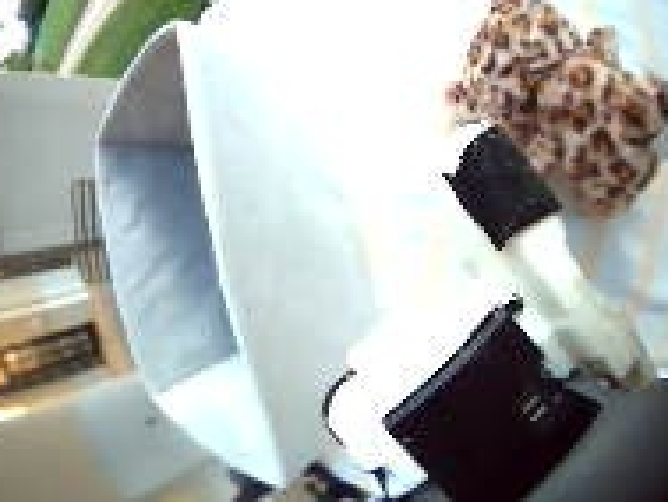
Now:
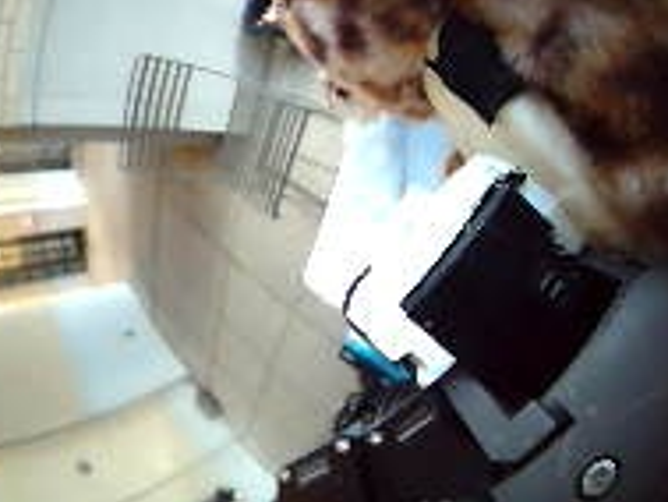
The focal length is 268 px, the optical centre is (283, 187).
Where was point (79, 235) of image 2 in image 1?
[91, 328]
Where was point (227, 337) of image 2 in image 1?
hidden
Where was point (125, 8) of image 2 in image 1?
[62, 137]
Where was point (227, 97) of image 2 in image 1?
hidden
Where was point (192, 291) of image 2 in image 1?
hidden
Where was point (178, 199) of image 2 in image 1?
hidden
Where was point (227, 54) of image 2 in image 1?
hidden
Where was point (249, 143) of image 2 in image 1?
hidden
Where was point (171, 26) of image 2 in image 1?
hidden
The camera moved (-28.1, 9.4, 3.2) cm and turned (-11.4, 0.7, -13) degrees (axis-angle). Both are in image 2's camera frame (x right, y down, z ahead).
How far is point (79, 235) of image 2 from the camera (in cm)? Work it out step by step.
Match in image 1: (91, 328)
Lens distortion: too large to triangulate
Depth ≈ 536.7 cm
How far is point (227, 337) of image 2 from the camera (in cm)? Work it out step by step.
Match in image 1: hidden, so can't triangulate
Depth ≈ 203.2 cm
